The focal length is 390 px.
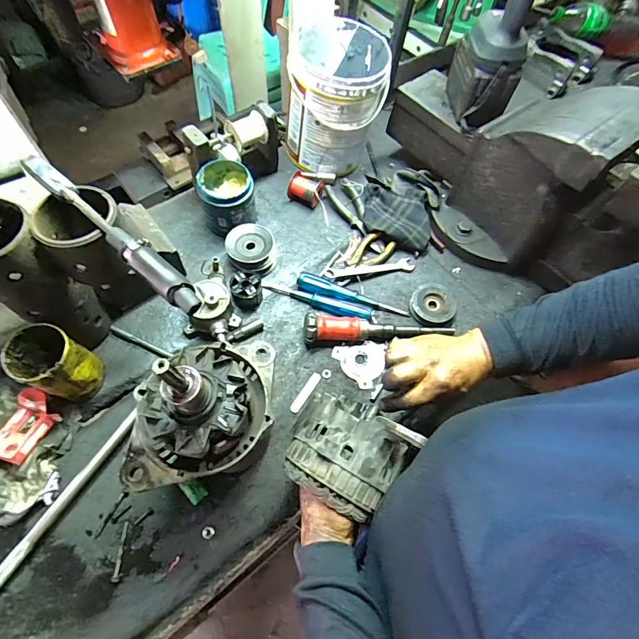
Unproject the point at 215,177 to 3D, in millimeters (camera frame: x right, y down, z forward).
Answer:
(-182, -249, 680)

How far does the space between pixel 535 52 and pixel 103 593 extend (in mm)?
1346

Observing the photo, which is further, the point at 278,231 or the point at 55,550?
the point at 278,231

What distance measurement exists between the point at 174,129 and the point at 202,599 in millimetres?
970

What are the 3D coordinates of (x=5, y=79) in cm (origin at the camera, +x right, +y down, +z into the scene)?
(-151.1, -115.6, 187.0)

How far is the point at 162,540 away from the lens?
0.500 metres

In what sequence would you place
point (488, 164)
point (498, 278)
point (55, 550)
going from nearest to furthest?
point (55, 550) → point (488, 164) → point (498, 278)

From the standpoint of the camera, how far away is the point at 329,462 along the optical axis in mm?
414

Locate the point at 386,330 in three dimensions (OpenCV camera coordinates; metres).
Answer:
(0.107, 0.018, 0.623)

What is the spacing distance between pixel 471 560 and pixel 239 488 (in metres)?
0.360

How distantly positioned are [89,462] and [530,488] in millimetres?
532

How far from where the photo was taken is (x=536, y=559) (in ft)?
0.720

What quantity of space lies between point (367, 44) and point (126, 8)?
431mm

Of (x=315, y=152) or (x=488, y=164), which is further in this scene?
(x=315, y=152)

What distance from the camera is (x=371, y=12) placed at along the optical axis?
50.02 inches

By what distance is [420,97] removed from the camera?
70.4 cm

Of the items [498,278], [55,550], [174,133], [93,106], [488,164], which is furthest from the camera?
[93,106]

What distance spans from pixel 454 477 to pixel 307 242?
505mm

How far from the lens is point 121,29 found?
2.283 feet

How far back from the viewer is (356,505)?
0.411 metres

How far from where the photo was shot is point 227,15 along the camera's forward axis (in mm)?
973

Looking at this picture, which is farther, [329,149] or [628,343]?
[329,149]

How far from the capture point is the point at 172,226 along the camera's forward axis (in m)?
0.710
